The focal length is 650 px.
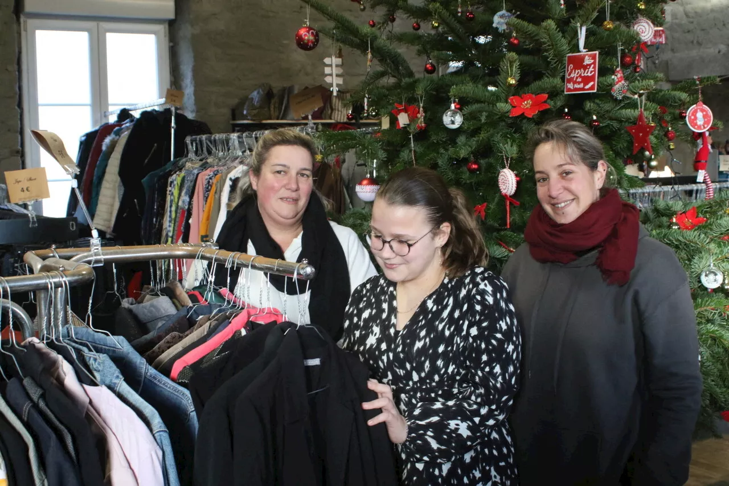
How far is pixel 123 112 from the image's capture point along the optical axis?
5.06 meters

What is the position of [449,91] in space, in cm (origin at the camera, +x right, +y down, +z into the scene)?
(31, -56, 242)

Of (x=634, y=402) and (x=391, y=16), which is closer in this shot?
(x=634, y=402)

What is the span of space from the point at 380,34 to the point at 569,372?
1.59 metres

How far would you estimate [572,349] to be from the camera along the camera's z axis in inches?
66.9

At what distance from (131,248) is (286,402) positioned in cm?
67

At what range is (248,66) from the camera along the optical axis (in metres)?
6.05

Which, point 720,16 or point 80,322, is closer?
point 80,322

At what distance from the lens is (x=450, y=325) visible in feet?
4.94

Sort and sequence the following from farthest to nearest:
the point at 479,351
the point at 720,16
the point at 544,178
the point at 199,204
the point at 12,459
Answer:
the point at 720,16
the point at 199,204
the point at 544,178
the point at 479,351
the point at 12,459

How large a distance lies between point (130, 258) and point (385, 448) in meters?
0.80

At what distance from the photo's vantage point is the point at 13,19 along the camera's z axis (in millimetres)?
5336

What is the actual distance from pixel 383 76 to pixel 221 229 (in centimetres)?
100

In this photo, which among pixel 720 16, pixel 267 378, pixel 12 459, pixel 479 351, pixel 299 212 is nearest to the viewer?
pixel 12 459

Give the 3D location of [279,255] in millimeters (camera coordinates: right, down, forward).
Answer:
(-276, 41, 2107)

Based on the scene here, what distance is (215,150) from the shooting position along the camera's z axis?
4.26 meters

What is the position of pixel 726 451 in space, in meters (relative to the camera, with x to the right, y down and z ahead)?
(1.91, 1.10, 3.44)

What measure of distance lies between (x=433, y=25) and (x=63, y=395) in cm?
196

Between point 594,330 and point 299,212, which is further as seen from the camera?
point 299,212

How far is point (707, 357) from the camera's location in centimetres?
228

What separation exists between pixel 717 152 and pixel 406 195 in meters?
5.88

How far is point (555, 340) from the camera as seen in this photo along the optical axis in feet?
5.68

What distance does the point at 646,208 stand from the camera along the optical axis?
271 cm
